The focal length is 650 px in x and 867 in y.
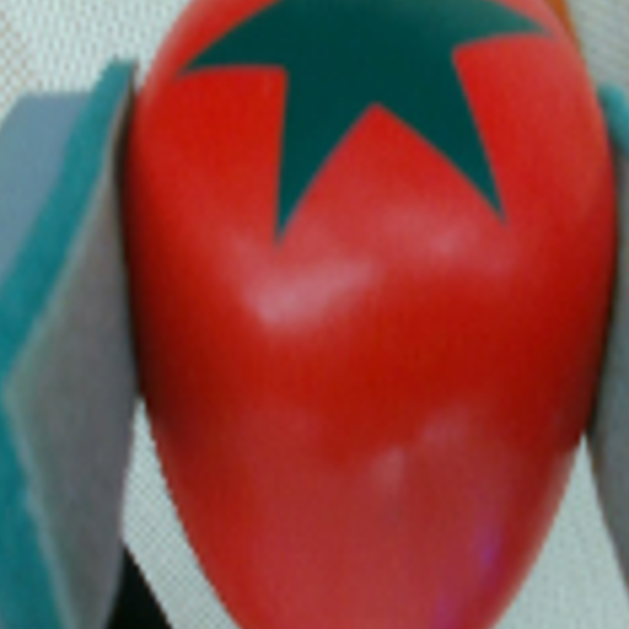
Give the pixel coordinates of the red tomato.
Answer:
(368, 341)

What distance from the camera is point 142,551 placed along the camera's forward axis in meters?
0.177

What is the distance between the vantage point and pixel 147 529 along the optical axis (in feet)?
0.576

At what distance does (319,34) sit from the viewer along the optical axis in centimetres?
6.0

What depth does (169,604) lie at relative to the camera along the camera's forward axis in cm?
18.1
